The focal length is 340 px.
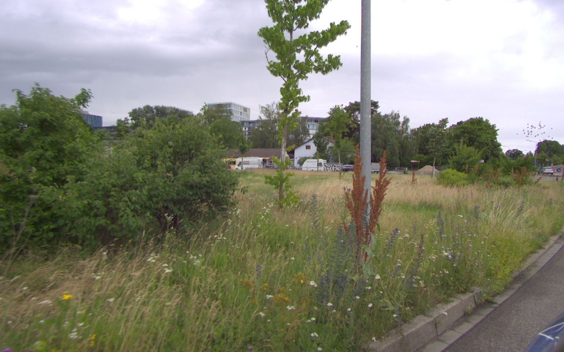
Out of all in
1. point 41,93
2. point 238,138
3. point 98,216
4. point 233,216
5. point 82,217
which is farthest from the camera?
point 238,138

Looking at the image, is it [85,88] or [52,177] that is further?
[85,88]

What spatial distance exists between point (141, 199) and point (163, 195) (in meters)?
0.32

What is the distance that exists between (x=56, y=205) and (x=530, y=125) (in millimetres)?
52832

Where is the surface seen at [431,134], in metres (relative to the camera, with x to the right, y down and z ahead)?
(14.10, -3.82, 32.40)

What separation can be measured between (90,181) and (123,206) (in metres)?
0.50

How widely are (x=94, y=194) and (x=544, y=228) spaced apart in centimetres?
895

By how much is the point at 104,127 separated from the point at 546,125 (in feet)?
166

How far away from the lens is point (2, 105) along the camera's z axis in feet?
15.8

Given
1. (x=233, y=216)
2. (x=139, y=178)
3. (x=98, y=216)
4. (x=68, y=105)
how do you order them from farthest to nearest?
(x=233, y=216) > (x=68, y=105) > (x=139, y=178) > (x=98, y=216)

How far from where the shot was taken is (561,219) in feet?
28.8

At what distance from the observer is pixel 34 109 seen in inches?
179

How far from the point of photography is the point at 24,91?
4340 mm

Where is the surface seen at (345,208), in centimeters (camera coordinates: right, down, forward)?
(160, 78, 868)

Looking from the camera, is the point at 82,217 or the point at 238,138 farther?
the point at 238,138

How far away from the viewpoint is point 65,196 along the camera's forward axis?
3743 millimetres

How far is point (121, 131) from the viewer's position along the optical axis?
18.2 feet

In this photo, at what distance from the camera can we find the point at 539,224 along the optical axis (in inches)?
317

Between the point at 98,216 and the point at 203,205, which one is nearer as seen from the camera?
the point at 98,216

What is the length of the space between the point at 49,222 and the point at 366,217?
600 cm

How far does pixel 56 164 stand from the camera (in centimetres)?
466

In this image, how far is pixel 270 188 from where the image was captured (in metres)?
17.7

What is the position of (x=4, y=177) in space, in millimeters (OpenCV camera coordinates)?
(-3470, 12, 4204)
